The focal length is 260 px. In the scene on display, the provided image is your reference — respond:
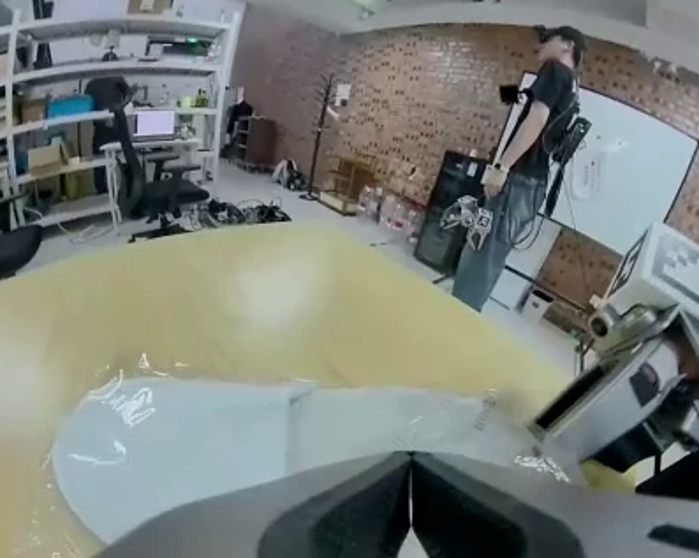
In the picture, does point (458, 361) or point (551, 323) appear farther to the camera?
point (551, 323)

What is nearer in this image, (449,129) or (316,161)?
(449,129)

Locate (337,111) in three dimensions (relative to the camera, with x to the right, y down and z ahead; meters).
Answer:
(-0.251, -2.426, 3.705)

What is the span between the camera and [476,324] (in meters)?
0.30

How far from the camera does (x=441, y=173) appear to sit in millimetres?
2229

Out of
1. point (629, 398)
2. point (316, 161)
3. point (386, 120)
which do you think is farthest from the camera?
point (316, 161)

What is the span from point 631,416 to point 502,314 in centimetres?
215.2

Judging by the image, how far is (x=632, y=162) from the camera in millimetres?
1003

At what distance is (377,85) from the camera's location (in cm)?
310.8

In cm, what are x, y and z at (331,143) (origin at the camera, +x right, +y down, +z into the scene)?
(-30.4, -199.6, 387.3)

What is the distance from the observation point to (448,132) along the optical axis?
2539 millimetres

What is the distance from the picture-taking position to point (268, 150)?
5.09m

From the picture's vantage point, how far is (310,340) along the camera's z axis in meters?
0.24

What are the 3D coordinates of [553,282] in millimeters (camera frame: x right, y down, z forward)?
(1801, -29, 1948)

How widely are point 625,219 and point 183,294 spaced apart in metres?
2.04

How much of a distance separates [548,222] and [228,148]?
6.57m

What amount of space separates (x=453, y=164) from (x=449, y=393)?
2350 millimetres

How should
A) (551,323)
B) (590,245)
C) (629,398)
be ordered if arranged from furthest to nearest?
1. (551,323)
2. (590,245)
3. (629,398)

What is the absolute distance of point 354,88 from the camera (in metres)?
3.40

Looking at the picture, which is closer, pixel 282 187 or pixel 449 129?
pixel 449 129

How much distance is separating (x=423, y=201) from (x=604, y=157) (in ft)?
5.05

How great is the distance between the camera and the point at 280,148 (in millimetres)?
4943

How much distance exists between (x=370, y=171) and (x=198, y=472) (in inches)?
140.60
